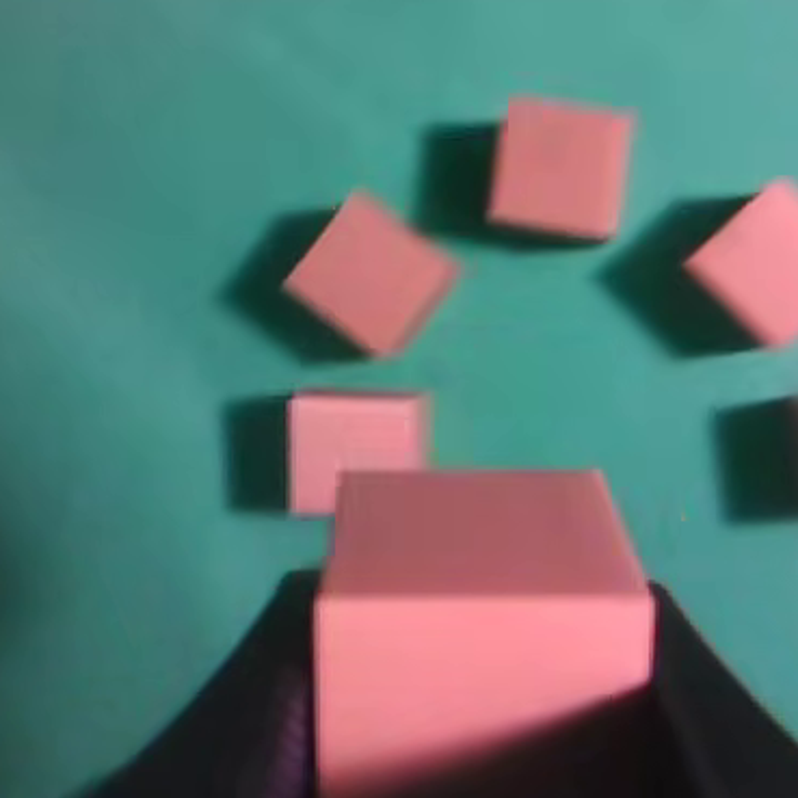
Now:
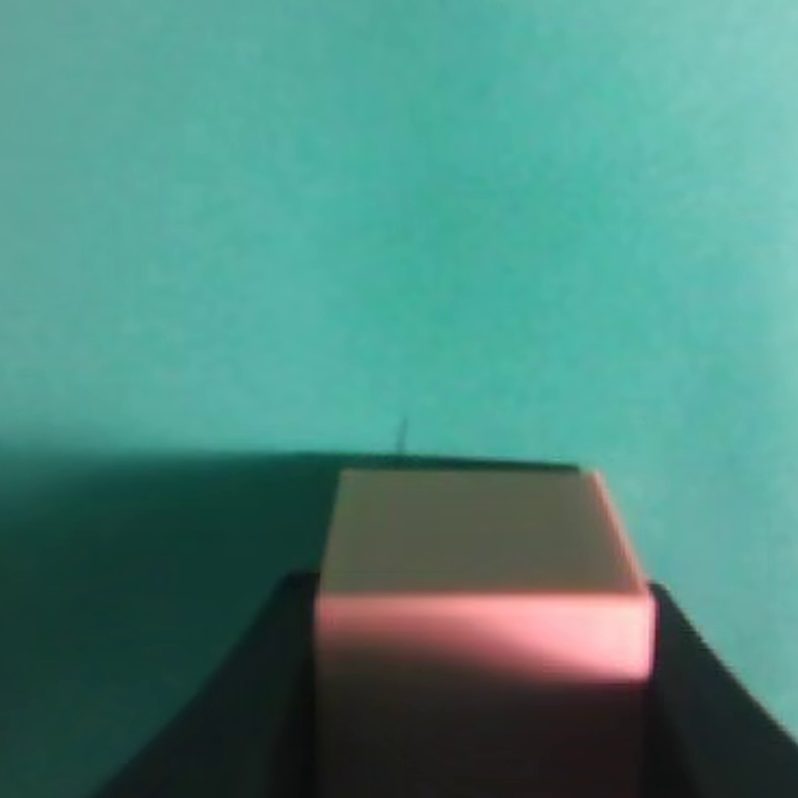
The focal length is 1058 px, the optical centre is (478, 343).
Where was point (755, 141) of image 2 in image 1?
[149, 418]
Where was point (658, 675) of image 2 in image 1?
on the gripper
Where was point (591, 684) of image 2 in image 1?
moved
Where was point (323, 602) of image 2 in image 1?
on the gripper
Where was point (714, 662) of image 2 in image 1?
on the gripper
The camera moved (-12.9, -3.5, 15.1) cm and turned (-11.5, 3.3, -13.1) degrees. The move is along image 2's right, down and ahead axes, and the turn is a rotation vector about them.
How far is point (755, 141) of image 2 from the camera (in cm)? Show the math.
Same point in image 1: (149, 418)
Lens distortion: small
Without the rotation = (149, 418) rotated by (11.5, -3.3, 13.1) degrees = (92, 119)
Shift in x = 92 - 755 = -663 px
Pixels from centre = 92 - 478 = -386 px
Depth = (focal length × move right - pixels from centre × move ahead) / shift = (1058 × (-12.9) - (-386) × 15.1) / (-663) = (-13648.2 - (-5828.6)) / (-663) = -7819.6 / (-663) = 11.8 cm
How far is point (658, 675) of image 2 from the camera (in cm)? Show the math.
Same point in image 1: it moves with the camera, so can't triangulate
Depth by eye ≈ 9.4 cm
